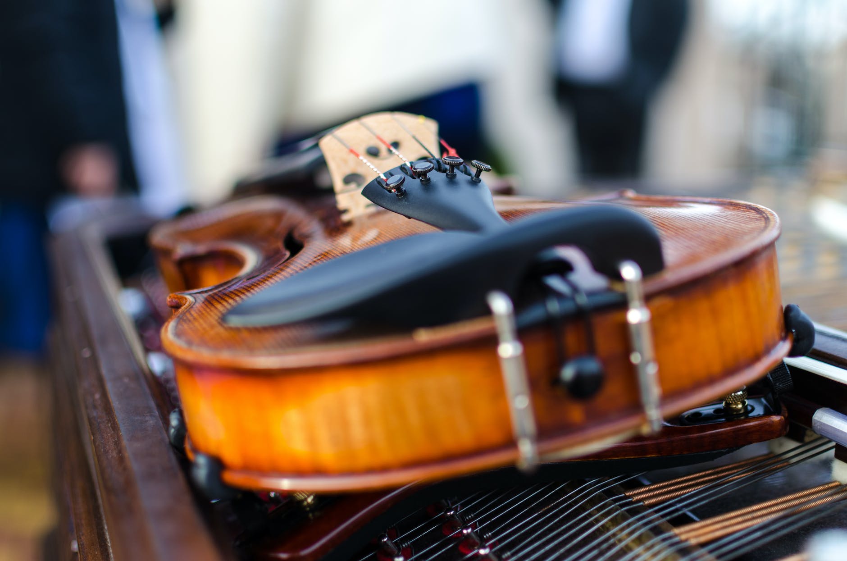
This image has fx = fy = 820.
How far is the violin @ (455, 321) from me, looking through this camera?
(1) 67 centimetres
(2) 26 centimetres
(3) 109 centimetres
(4) 42 centimetres
(2)
please estimate depth for point (348, 358)
(1) 17 centimetres
(2) 25 centimetres
(3) 37 centimetres
(2)
Please report the distance between the lens and point (316, 377).
(1) 46 centimetres
(2) 14 centimetres
(3) 26 centimetres
(3)
Camera-to-point (607, 245) range?
(1) 43 centimetres
(2) 27 centimetres
(3) 71 centimetres
(4) 115 centimetres
(2)
How much is the distance from point (316, 377) to the violin @ (455, 321)?
(1) 7 centimetres
(2) 3 centimetres
(3) 5 centimetres
(3)
I want to know how far point (566, 362) is from point (607, 245).
(1) 4 centimetres
(2) 7 centimetres
(1)
I want to know how far point (566, 362) is from the camera.
(1) 45 centimetres
(2) 15 centimetres
(3) 26 centimetres
(3)
